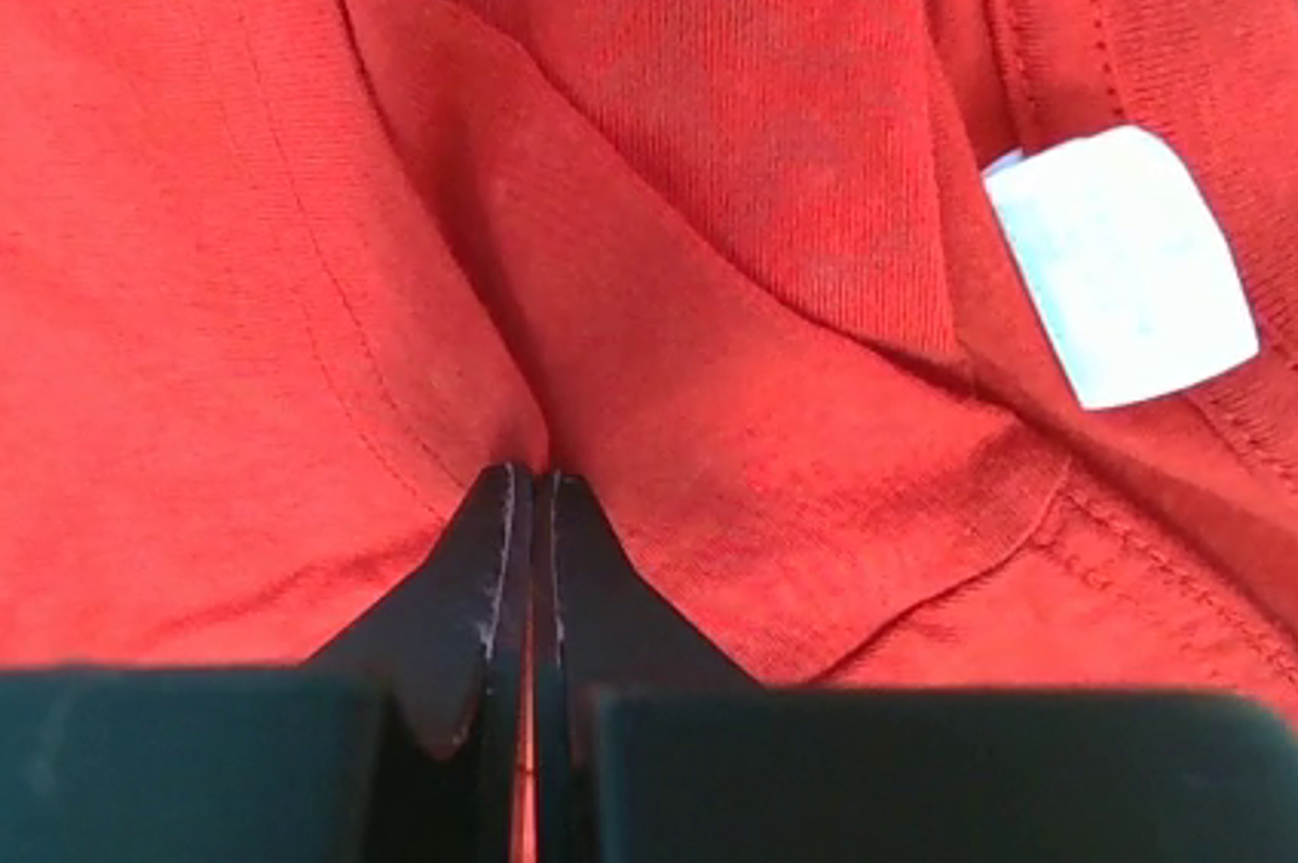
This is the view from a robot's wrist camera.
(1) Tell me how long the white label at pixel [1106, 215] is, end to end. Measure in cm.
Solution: About 2.6 cm.
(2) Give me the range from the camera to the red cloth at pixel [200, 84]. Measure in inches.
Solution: About 5.1 in.
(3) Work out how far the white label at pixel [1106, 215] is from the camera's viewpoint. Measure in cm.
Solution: About 11.3 cm.
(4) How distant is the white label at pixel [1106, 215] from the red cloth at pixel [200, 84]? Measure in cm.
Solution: About 9.4 cm.
